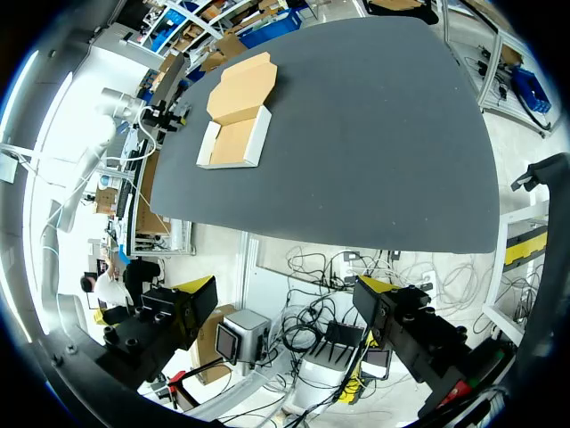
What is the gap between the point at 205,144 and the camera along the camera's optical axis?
1.576 ft

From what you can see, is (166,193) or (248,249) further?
(248,249)

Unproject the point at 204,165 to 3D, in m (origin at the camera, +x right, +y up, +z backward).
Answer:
(-0.230, 0.136, -0.474)

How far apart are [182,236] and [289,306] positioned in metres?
1.193

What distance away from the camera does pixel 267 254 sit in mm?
1216

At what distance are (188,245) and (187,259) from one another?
266 millimetres

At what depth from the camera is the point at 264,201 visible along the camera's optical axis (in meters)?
0.378

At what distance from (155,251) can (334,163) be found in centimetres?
159.4

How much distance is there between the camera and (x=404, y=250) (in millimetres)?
241

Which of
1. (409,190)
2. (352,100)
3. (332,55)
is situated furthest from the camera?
(332,55)

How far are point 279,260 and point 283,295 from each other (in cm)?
22.5

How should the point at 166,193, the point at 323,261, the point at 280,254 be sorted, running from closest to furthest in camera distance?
the point at 166,193 → the point at 323,261 → the point at 280,254

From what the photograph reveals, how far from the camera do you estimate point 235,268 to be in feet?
4.538

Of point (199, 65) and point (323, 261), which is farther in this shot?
point (199, 65)

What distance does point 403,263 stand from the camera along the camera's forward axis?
2.640 feet

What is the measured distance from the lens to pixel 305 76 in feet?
1.225

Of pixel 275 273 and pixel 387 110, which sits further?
pixel 275 273

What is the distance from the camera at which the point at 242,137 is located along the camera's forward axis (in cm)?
44.2

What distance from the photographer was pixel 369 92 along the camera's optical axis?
291mm

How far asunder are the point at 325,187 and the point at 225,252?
4.322 ft

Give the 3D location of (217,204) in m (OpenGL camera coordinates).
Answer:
(-0.176, 0.025, -0.454)

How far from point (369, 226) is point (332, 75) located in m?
0.343

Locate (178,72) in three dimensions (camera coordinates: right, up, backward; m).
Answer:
(-1.389, 1.812, -1.580)
